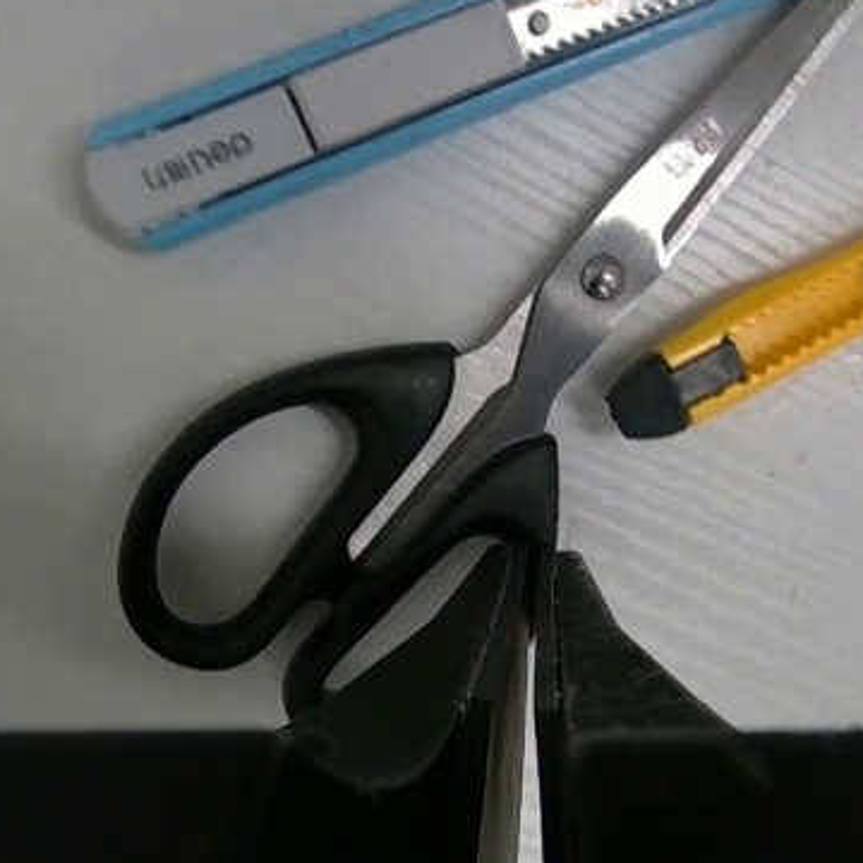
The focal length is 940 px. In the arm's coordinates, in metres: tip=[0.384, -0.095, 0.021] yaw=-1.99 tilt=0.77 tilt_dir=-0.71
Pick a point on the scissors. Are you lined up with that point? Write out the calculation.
Scissors: at (449, 473)
Going straight down, the gripper lands at: (520, 551)
Error right in the picture ≈ -0.013 m
Error up in the picture ≈ 0.015 m
Picture right, in the arm's axes = (cos(yaw), sin(yaw)) = (cos(-1.99), sin(-1.99)) = (-0.407, -0.913)
Picture up, in the arm's axes = (-sin(yaw), cos(yaw)) = (0.913, -0.407)
Move = error right * picture right + error up * picture up = -0.013 * (-0.407, -0.913) + 0.015 * (0.913, -0.407) = (0.019, 0.006) m
New position = tip + move = (0.384, -0.095) + (0.019, 0.006) = (0.403, -0.089) m
Length of the move = sqrt(0.019^2 + 0.006^2) = 0.01992 m
Lined up (within 0.02 m)? 0.01992 < 0.02, so yes
